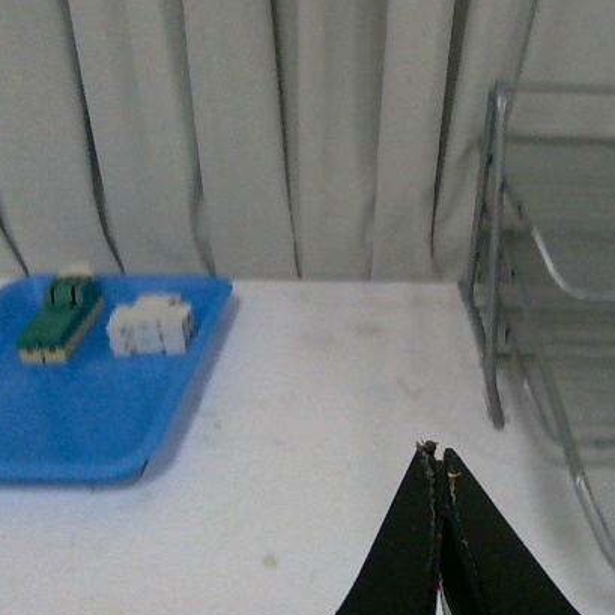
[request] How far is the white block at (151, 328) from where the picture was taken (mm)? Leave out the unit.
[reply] 580
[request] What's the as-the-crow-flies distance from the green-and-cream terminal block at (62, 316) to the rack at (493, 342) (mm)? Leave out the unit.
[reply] 429
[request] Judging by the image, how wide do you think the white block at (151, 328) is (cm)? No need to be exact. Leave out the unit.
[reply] 8
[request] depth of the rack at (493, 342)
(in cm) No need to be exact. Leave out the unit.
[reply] 52
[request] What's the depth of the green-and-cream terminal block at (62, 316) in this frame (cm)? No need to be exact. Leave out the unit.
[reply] 61
